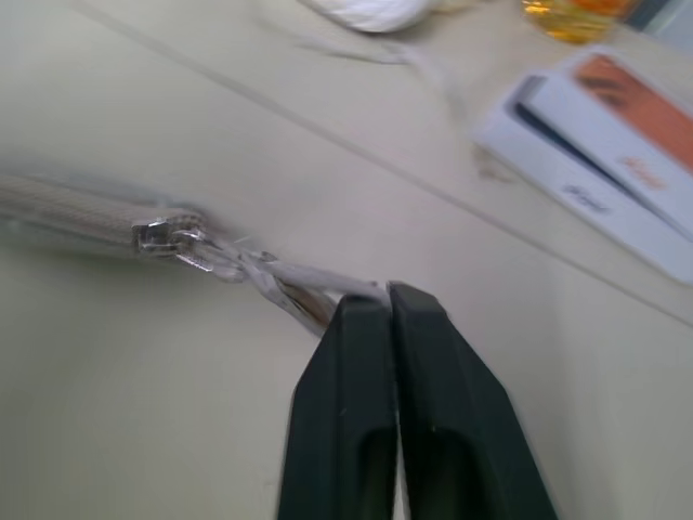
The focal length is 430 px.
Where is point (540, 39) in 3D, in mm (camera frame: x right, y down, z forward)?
(196, -216, 416)

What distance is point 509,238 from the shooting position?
26.4 centimetres

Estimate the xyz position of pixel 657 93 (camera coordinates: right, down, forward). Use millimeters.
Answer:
(234, -123, 313)

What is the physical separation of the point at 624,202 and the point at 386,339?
29.0 cm

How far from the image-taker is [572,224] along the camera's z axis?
0.950 ft

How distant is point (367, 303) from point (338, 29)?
1.037ft

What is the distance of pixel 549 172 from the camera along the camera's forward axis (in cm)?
29.9

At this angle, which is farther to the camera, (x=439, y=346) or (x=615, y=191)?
(x=615, y=191)

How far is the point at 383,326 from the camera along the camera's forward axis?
7.5cm

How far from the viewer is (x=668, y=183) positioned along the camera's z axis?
10.85 inches

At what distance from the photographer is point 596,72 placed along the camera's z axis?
30.1 centimetres

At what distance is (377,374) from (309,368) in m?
0.012

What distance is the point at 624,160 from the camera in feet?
0.929

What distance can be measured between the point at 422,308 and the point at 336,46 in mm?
299

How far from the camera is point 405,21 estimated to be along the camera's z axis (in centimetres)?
34.4

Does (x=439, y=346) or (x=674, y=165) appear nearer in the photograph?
(x=439, y=346)

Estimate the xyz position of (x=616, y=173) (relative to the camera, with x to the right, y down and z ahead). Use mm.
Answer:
(187, -58, 287)

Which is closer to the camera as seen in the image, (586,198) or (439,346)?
(439,346)

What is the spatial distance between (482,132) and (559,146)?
0.052 m

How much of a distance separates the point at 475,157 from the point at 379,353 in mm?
261

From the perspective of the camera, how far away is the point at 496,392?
6.5 cm
